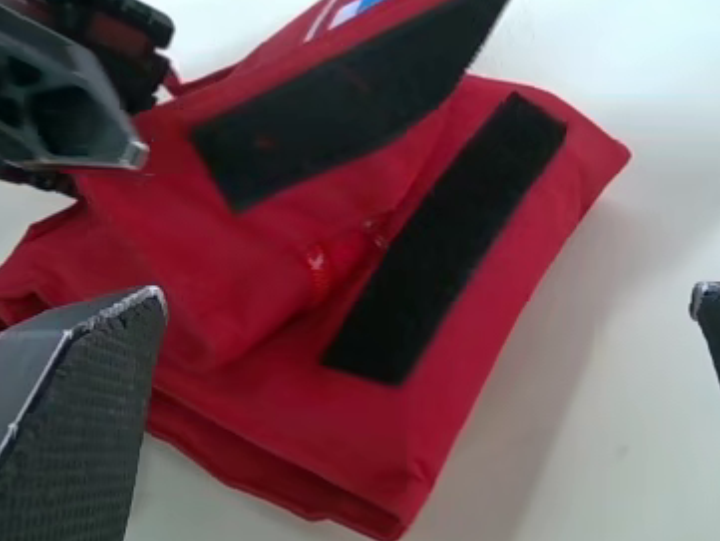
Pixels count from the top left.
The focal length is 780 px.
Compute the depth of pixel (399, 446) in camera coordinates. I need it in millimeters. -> It's about 187 mm away.
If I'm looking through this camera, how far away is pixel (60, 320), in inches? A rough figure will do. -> Close to 3 in.
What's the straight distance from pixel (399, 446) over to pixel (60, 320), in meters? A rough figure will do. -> About 0.12 m, straight-line.
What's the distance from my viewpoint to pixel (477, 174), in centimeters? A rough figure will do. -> 25 cm.
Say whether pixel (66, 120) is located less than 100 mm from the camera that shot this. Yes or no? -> no
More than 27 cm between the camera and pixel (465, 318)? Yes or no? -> no
